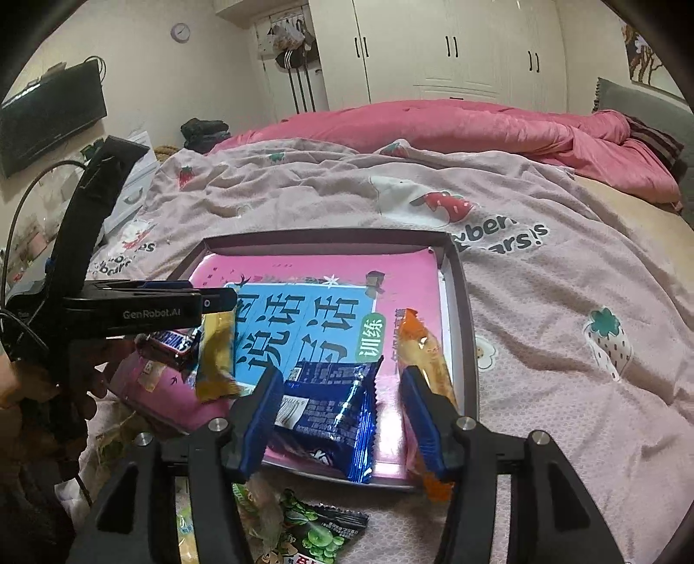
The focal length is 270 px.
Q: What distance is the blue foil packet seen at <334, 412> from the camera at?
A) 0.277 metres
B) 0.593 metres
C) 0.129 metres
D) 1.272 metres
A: C
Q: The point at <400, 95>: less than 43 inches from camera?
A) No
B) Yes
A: A
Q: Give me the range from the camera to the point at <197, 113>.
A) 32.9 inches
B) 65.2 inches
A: B
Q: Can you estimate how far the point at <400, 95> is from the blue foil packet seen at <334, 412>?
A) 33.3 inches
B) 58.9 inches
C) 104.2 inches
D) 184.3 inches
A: C
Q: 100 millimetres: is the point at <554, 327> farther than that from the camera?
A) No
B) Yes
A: B
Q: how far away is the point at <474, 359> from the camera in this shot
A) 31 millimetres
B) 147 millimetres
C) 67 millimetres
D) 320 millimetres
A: B
